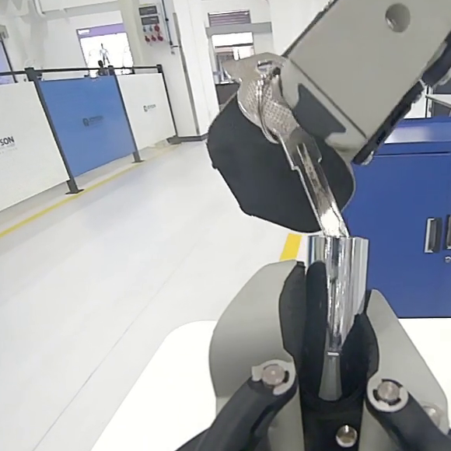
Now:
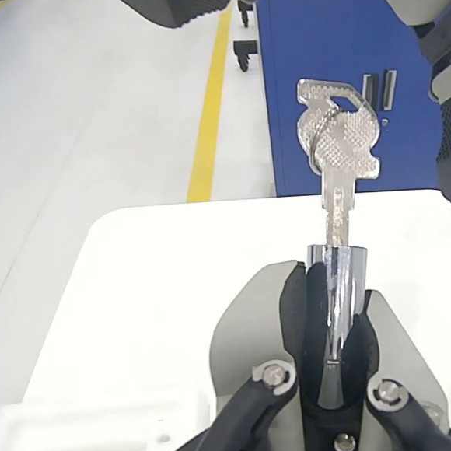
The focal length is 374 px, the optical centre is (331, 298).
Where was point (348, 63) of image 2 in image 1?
[415, 210]
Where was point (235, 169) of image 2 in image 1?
hidden
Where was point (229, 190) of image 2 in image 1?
hidden
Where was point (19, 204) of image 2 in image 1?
[114, 318]
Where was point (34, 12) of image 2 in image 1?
[161, 173]
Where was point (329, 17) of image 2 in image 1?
[397, 173]
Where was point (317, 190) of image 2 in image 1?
hidden
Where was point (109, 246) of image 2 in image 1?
[180, 353]
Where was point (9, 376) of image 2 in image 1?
out of view
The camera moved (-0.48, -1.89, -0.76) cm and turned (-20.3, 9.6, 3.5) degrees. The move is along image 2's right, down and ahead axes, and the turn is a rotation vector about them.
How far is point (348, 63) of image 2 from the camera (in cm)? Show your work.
In image 1: (415, 210)
Lens distortion: too large to triangulate
Depth by eye ≈ 95.5 cm
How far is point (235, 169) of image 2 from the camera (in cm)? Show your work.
In image 1: hidden, so can't triangulate
Depth by eye ≈ 166.7 cm
